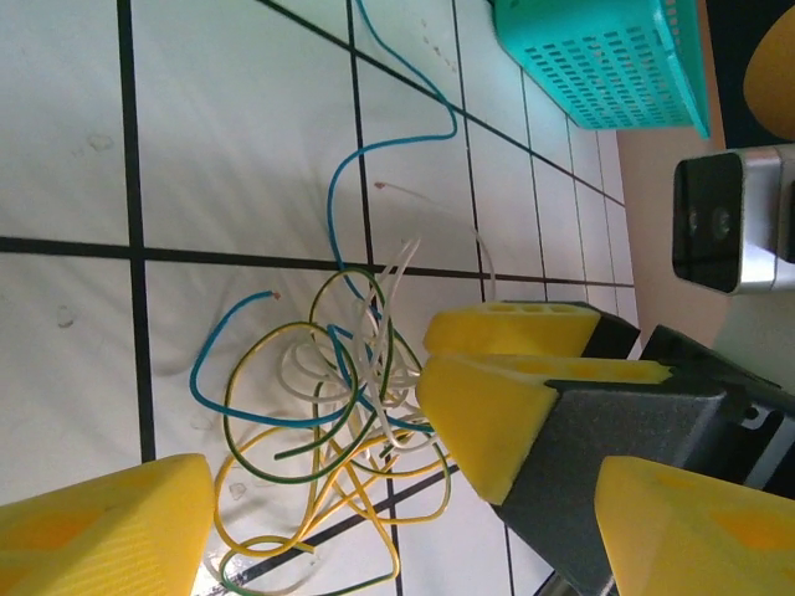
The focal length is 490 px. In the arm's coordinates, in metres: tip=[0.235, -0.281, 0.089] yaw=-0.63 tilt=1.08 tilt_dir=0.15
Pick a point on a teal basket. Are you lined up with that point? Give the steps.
Teal basket: at (619, 62)
Going straight down, the gripper lands at: (181, 454)
Offset right in the picture: about 0.254 m
Offset up in the picture: about 0.248 m
Picture right, in the arm's axes = (cos(yaw), sin(yaw)) = (cos(-0.63), sin(-0.63)) = (0.808, -0.589)
Picture up, in the arm's axes = (-sin(yaw), cos(yaw)) = (0.589, 0.808)
Move = offset right * picture right + offset up * picture up = 0.254 * (0.808, -0.589) + 0.248 * (0.589, 0.808) = (0.351, 0.051) m
Goal = tip + move = (0.235, -0.281) + (0.351, 0.051) = (0.586, -0.230) m
Length of the move = sqrt(0.351^2 + 0.051^2) = 0.355 m
Lined up (within 0.02 m)? 0.355 >= 0.02, so no
